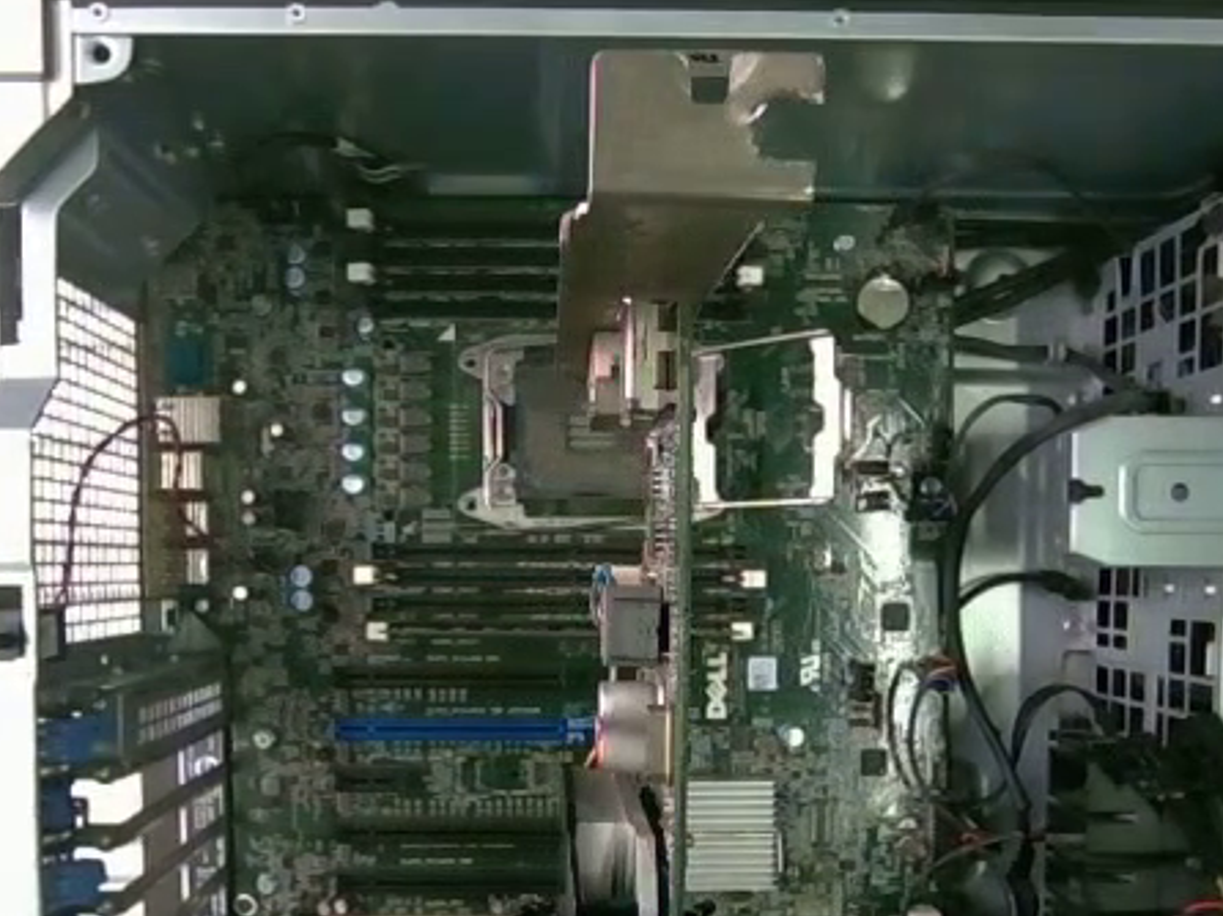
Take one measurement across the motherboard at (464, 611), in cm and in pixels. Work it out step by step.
Physical size ≈ 28.5 cm
Endpoints: (210, 619), (931, 597)
Apparent size = √((931 - 210)² + (619 - 597)²) = 721 px
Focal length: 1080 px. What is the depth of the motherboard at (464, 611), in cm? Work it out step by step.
Depth = focal length × physical size / apparent size = 1080 × 28.5 / 721 = 42.7 cm
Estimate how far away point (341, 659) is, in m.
0.427
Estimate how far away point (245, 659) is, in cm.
42.8
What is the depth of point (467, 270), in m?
0.418
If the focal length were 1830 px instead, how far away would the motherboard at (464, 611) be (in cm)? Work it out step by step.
Depth = focal length × physical size / apparent size = 1830 × 28.5 / 721 = 72.3 cm
